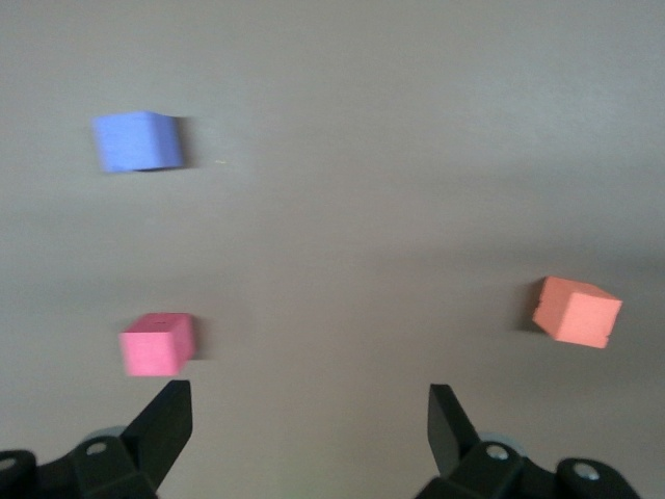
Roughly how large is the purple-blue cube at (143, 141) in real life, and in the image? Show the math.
Real size ≈ 9.3 cm
Edges: (97, 145), (183, 138)
Size in pixels = √((183 − 97)² + (145 − 138)²) = 86 px
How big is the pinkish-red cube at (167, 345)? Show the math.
Real size ≈ 9.3 cm
Edges: (121, 345), (195, 345)
Size in pixels = 195 − 121 = 74 px
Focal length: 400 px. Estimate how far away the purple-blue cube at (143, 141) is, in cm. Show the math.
Distance = focal length × real size ÷ size in pixels = 400 × 9.3 ÷ 86 = 43.3 cm
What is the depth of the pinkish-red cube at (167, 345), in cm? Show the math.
Distance = focal length × real size ÷ size in pixels = 400 × 9.3 ÷ 74 = 50.3 cm
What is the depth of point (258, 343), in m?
0.550
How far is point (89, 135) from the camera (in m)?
0.488
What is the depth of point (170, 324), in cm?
51.0
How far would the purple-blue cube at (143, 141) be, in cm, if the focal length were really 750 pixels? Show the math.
Distance = focal length × real size ÷ size in pixels = 750 × 9.3 ÷ 86 = 81.1 cm
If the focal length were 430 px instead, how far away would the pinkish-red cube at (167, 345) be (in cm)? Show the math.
Distance = focal length × real size ÷ size in pixels = 430 × 9.3 ÷ 74 = 54.0 cm
